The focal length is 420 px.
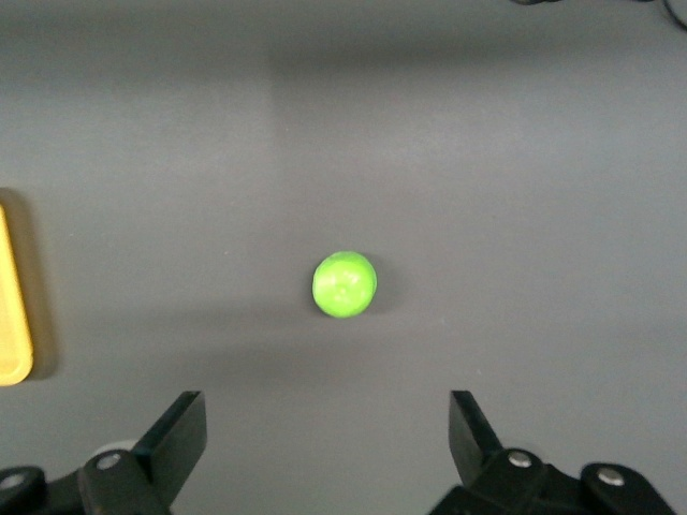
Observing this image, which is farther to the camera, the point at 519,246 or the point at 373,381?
the point at 373,381

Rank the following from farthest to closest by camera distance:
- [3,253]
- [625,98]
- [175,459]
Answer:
[3,253] → [625,98] → [175,459]

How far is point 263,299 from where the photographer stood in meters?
0.540

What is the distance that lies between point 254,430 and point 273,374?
0.087 m

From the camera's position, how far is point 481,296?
529 millimetres

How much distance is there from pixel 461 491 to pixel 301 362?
481 millimetres

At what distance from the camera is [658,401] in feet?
1.774

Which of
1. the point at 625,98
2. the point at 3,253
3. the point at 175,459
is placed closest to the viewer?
the point at 175,459

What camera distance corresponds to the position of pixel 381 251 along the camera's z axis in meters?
0.525

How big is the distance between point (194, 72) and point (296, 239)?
237 millimetres

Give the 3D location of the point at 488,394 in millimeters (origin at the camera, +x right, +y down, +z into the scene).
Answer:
(189, 179, 548)

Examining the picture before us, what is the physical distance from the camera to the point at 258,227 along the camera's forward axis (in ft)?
1.724

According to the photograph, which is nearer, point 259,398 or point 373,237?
point 373,237

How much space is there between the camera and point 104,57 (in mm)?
501

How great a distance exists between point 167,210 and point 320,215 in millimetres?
195

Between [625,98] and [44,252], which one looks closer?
[625,98]

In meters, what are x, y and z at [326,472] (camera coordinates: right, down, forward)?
(-0.027, 0.297, 0.575)

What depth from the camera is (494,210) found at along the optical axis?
51.2 cm

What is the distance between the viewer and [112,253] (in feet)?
1.767

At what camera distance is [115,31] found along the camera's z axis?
0.496 m

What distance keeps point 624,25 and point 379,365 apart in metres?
0.500

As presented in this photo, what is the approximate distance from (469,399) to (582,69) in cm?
49.7

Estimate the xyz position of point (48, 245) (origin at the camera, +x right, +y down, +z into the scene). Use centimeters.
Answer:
(-39.1, -1.8, 54.0)
